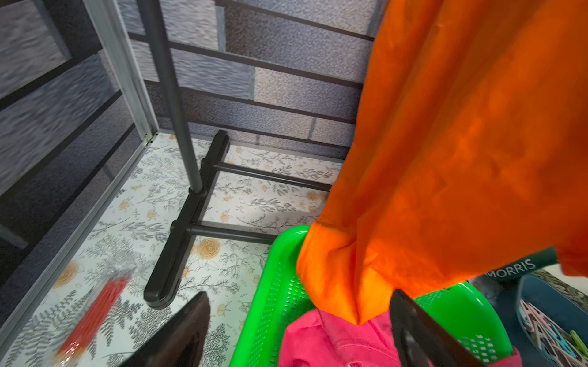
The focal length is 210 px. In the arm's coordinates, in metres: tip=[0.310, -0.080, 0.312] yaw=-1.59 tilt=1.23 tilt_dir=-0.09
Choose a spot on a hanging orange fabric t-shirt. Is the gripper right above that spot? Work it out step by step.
Hanging orange fabric t-shirt: at (461, 158)
Where the gripper would land: (259, 357)
Offset right in the image ≈ 0.117 m
Offset up in the image ≈ 0.086 m
Image right, in the arm's axes = (cos(yaw), sin(yaw)) = (cos(-1.59), sin(-1.59)) = (-0.019, -1.000)
Image up, in the arm's axes = (-sin(yaw), cos(yaw)) = (1.000, -0.019)
Move = offset right × image right + offset up × image up = 0.117 × (-0.019, -1.000) + 0.086 × (1.000, -0.019) = (0.084, -0.119) m
New position = tip + move = (0.310, -0.080) + (0.084, -0.119) = (0.394, -0.199) m
Distance to move = √(0.084² + (-0.119)²) = 0.146 m
Lined up (within 0.02 m)? 0.146 ≥ 0.02, so no
